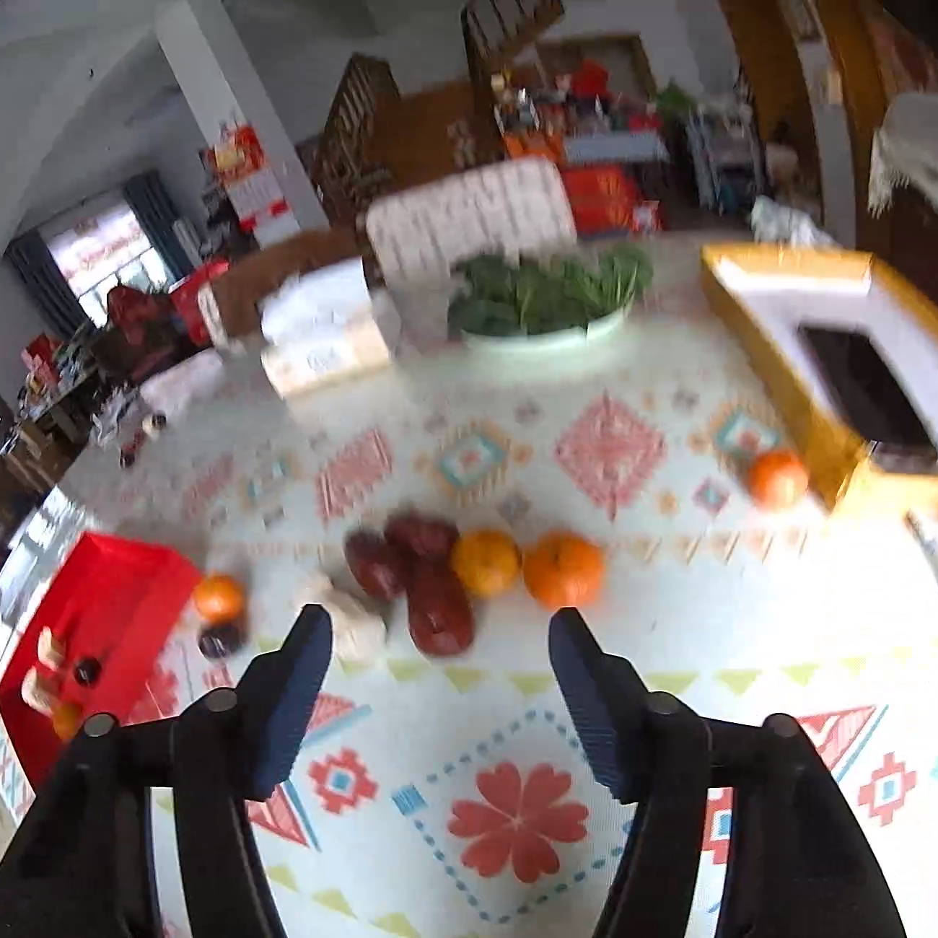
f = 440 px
Operator: What's the actual width across the orange at x=486, y=558? Round it.
Robot: 0.03 metres, roughly.
Operator: What distance is the red tray at x=117, y=594 from the camera at? Round it.
Robot: The camera is 0.33 metres from the red tray at x=117, y=594.
Operator: In three-dimensional space, how far apart are the red tray at x=117, y=594 and the orange at x=486, y=558? Round it.
Robot: I get 0.36 metres.
